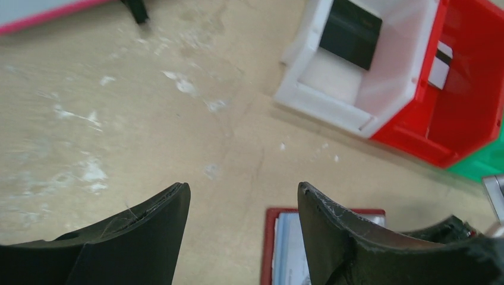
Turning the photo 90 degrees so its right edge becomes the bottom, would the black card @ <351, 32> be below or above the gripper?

below

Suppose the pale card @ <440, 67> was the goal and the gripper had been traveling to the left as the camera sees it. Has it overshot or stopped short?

overshot

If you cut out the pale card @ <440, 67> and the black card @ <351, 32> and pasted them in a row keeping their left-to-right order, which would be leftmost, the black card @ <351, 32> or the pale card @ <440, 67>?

the black card

